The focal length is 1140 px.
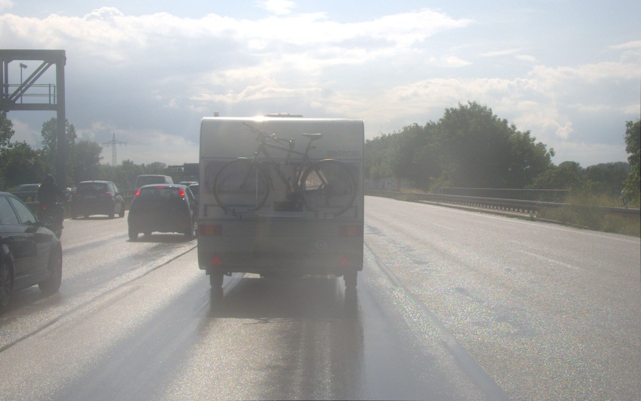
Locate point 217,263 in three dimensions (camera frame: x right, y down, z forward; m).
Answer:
(-1.26, 0.83, 14.27)

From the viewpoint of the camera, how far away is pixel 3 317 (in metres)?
12.4

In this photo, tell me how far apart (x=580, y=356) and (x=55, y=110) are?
160 ft

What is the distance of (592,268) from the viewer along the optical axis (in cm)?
2040

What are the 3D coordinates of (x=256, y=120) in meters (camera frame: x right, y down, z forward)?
(-0.79, -0.97, 14.77)

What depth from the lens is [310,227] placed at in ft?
47.2

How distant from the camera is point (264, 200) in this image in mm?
14392

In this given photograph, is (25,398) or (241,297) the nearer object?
(25,398)

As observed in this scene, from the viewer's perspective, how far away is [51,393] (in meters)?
8.23

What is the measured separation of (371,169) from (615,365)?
5.60 m

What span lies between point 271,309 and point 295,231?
1.06 metres

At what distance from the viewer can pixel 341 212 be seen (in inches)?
569

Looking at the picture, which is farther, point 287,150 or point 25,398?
point 287,150

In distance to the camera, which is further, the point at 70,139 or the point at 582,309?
the point at 70,139

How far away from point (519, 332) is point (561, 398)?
349 cm

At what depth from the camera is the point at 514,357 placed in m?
9.80

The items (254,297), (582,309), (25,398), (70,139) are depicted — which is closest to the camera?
(25,398)

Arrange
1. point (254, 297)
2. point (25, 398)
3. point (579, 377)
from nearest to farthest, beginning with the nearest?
point (25, 398), point (579, 377), point (254, 297)

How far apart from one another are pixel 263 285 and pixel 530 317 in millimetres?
5067

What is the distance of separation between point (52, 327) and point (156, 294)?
375 cm

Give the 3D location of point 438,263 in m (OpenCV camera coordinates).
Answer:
(2.29, 1.27, 21.80)

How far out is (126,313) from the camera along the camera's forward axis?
13208mm

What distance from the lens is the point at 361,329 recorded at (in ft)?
47.5
